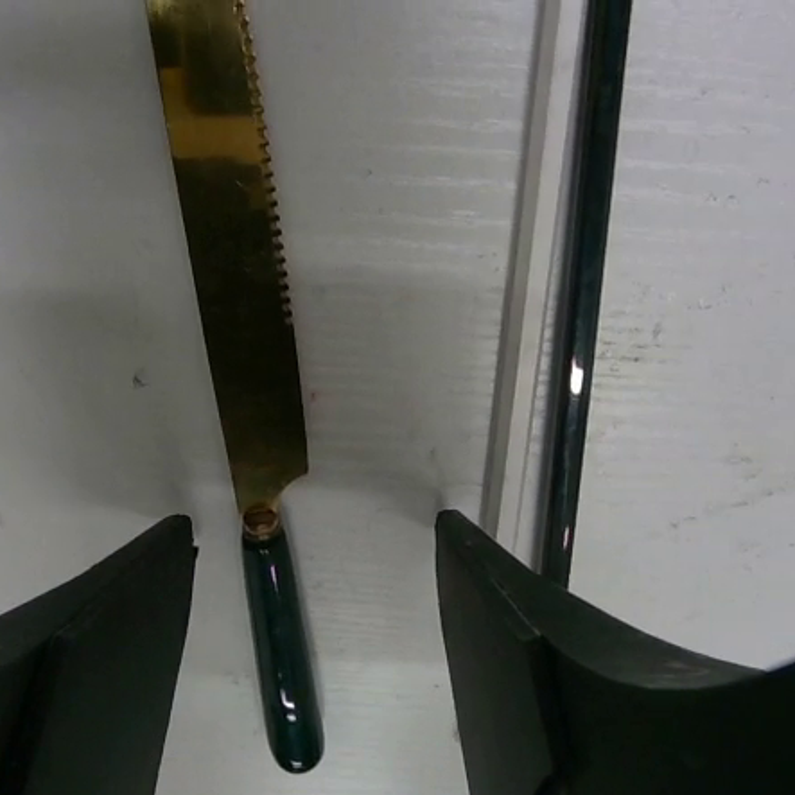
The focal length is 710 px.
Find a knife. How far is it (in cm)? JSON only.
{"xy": [201, 36], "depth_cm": 10.2}
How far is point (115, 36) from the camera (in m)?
0.103
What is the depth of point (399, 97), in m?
0.107
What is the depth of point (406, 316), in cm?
12.7
